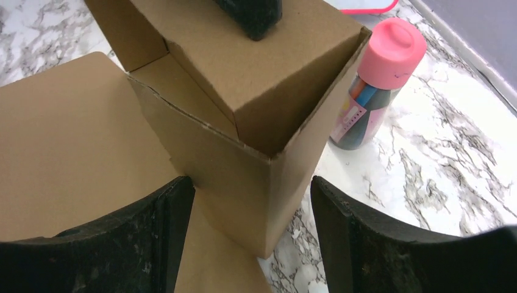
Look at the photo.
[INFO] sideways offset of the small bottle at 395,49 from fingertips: 10.0 centimetres to the right
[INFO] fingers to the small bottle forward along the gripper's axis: 8.8 centimetres
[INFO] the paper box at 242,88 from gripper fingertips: 7.7 centimetres
